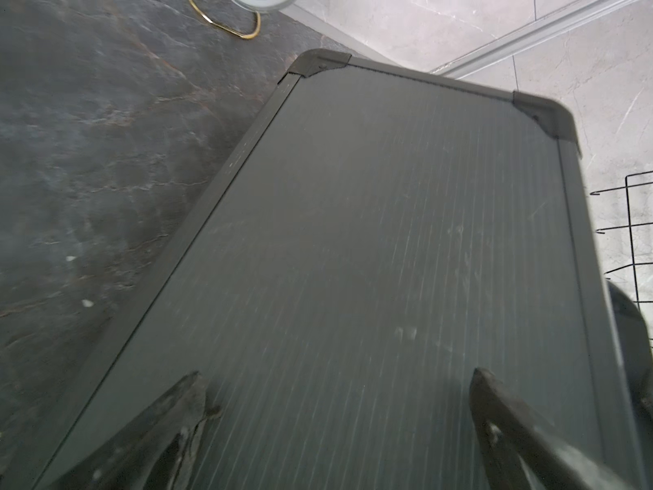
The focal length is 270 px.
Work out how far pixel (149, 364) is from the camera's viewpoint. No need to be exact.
Maybe 0.11 metres.
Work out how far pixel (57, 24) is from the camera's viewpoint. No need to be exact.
Maybe 0.15 metres.
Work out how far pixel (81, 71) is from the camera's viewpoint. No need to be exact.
Maybe 0.16 metres.
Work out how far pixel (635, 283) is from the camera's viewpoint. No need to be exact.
Maybe 0.53 metres.
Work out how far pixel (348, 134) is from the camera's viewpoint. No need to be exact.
Maybe 0.16 metres.
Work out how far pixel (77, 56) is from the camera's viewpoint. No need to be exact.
Maybe 0.16 metres.
